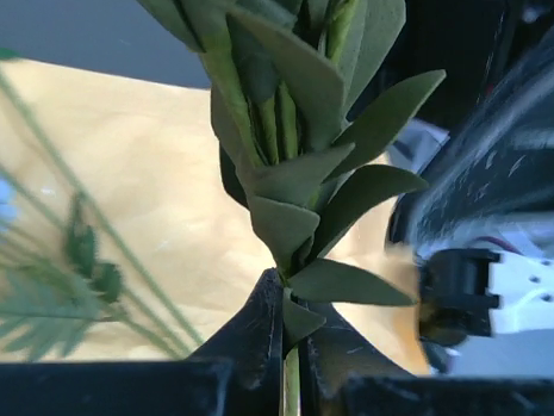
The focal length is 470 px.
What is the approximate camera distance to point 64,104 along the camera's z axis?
0.44 m

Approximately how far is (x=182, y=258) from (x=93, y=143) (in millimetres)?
136

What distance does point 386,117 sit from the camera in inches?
3.88

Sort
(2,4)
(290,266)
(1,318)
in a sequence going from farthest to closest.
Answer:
1. (2,4)
2. (1,318)
3. (290,266)

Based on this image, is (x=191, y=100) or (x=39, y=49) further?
(x=191, y=100)

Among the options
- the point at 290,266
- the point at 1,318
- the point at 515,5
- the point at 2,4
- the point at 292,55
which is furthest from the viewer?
the point at 2,4

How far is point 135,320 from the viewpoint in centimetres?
39.9

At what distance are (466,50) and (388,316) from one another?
1.327ft

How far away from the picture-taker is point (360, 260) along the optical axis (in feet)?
1.63

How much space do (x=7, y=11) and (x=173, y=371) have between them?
1.705 ft

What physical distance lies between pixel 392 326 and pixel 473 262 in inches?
5.05

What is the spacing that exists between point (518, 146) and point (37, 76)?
1.447 feet

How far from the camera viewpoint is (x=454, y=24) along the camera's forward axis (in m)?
0.17

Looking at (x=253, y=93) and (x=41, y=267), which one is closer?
(x=253, y=93)

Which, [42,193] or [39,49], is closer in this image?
[42,193]

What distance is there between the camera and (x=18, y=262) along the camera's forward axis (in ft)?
1.18

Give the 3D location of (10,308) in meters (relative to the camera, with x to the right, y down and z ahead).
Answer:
(-0.196, 0.074, 0.342)

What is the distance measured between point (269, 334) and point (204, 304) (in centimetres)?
35.9

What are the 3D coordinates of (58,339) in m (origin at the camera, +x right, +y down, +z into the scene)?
(-0.171, 0.103, 0.364)

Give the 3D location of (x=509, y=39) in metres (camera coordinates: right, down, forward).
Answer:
(0.078, -0.056, 0.154)

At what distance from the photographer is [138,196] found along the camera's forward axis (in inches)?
17.59

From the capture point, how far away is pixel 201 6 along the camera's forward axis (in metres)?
0.08

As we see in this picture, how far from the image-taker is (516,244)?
2.439 ft
